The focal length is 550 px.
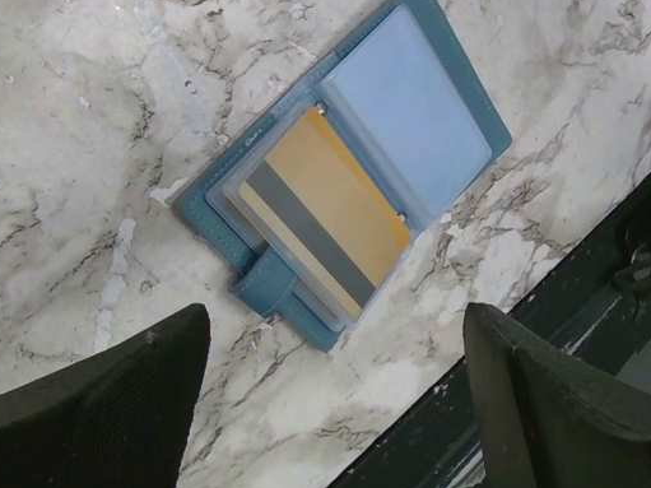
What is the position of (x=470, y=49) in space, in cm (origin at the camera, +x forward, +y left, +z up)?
(29.9, -8.0, 10.7)

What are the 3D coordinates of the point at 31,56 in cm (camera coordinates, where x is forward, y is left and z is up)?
(19.8, 10.2, 6.5)

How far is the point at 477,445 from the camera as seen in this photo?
34.8 cm

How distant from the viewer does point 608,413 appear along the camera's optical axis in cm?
7.2

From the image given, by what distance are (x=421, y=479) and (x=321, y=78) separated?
238 mm

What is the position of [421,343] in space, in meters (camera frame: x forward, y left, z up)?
(0.312, -0.055, -0.057)

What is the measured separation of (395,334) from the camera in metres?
0.301

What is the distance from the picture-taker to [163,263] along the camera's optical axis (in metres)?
0.232

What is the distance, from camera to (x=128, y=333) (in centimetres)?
22.8

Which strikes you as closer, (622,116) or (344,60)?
(344,60)

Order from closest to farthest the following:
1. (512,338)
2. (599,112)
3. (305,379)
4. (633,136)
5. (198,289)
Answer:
(512,338)
(198,289)
(305,379)
(599,112)
(633,136)

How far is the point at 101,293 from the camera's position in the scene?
0.726 feet

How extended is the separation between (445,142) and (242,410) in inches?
6.52

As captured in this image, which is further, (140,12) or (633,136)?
(633,136)

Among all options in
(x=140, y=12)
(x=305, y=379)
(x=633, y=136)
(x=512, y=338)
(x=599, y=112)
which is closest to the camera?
(x=512, y=338)

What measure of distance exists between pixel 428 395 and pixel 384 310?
0.067 meters

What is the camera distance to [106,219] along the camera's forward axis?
218 millimetres

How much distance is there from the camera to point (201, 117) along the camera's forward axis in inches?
9.09

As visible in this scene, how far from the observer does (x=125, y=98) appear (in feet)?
0.706

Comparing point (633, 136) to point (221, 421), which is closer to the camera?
point (221, 421)

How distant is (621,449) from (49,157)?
0.670ft

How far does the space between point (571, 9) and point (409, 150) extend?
0.544ft

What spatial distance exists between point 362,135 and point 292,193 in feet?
0.156
